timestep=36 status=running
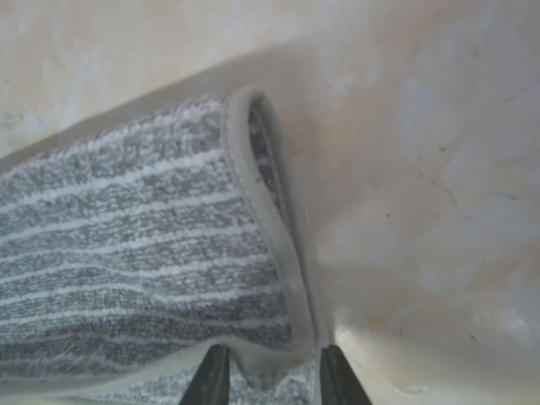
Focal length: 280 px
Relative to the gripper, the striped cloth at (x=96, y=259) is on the left.
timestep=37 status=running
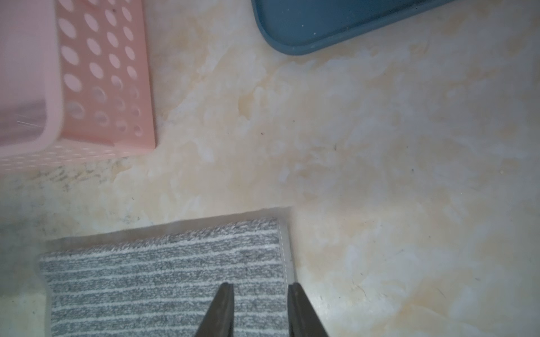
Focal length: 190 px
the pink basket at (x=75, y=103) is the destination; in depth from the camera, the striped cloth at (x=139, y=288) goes closer
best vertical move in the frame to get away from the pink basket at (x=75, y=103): down
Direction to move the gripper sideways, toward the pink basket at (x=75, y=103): left.
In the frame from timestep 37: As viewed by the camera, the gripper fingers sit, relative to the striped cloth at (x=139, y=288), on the right.
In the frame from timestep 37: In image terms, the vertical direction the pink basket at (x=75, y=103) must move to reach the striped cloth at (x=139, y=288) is down.
